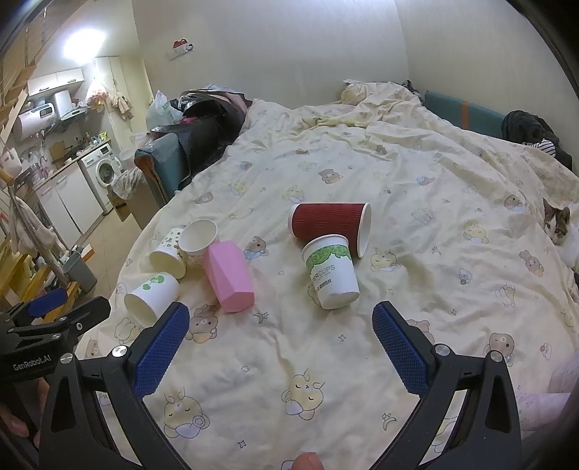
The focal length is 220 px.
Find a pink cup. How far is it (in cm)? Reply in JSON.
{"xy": [224, 261], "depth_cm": 31.2}
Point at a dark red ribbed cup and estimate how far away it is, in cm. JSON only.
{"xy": [310, 221], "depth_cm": 34.9}
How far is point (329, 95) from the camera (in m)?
1.350
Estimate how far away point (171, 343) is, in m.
0.087
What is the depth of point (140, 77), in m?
2.301
